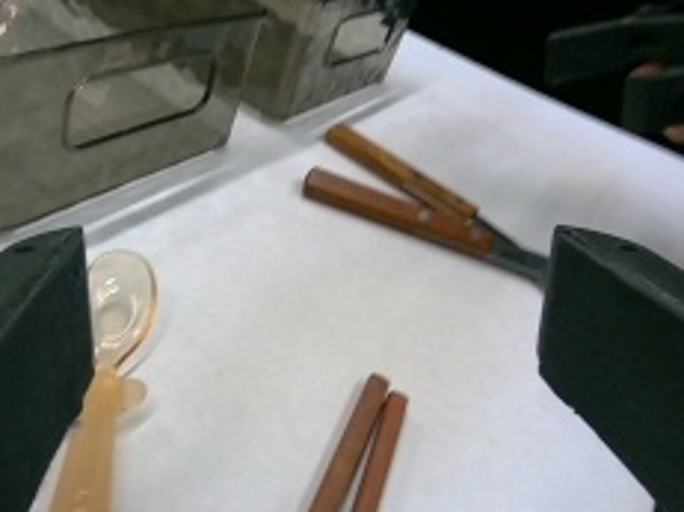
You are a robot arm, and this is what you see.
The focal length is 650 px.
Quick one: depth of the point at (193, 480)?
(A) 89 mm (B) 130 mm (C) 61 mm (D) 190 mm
(D)
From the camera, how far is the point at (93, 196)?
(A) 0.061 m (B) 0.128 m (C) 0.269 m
(C)
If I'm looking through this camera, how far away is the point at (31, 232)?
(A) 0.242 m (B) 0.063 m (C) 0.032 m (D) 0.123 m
(A)
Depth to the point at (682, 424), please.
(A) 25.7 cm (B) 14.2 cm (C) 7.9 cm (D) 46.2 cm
(C)
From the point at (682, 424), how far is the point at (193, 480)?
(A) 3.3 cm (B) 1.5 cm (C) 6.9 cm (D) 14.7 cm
(D)
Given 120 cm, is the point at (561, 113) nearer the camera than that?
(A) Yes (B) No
(A)
